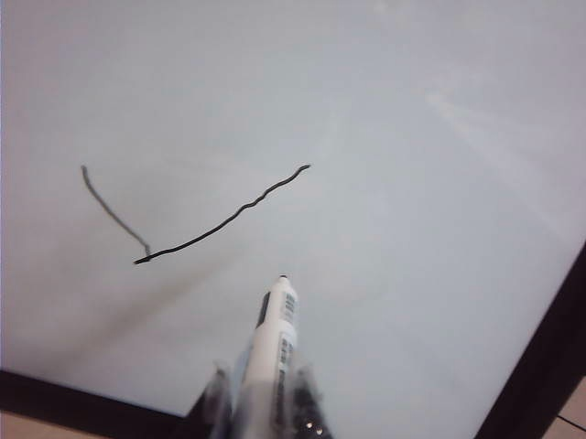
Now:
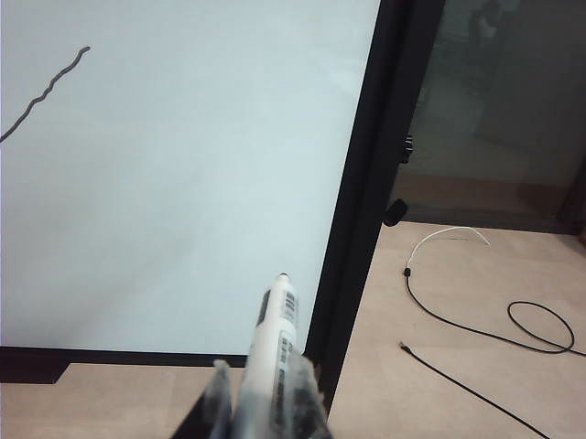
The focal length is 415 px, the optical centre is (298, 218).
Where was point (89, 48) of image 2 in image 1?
[309, 165]
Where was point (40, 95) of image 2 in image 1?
[252, 202]
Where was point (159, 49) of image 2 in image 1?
[377, 173]
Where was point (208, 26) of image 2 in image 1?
[434, 157]
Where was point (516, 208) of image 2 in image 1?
out of view
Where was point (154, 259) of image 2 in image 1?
[317, 362]
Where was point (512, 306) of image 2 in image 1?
out of view
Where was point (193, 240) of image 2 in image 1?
[361, 352]
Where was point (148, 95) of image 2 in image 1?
[354, 213]
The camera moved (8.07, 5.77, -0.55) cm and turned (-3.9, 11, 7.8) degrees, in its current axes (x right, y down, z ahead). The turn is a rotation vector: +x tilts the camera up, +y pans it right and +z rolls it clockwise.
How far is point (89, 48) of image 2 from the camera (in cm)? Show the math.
In image 1: (309, 165)
Lens distortion: small
Corrected for the turn = (309, 165) rotated by (3.9, -11, -7.8) degrees = (219, 139)
Disparity in x = 219 - 89 = 130 px
Pixels from centre = 219 - 298 = -79 px
Depth = (focal length × move right - pixels from centre × move ahead) / disparity = (415 × 8.07 - (-79) × (-0.55)) / 130 = (3349.05 - 43.45) / 130 = 3305.6 / 130 = 25.4 cm
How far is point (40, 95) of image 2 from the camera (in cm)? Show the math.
In image 1: (252, 202)
Lens distortion: small
Corrected for the turn = (252, 202) rotated by (3.9, -11, -7.8) degrees = (165, 185)
Disparity in x = 165 - 40 = 125 px
Pixels from centre = 165 - 298 = -133 px
Depth = (focal length × move right - pixels from centre × move ahead) / disparity = (415 × 8.07 - (-133) × (-0.55)) / 125 = (3349.05 - 73.15) / 125 = 3275.9 / 125 = 26.2 cm
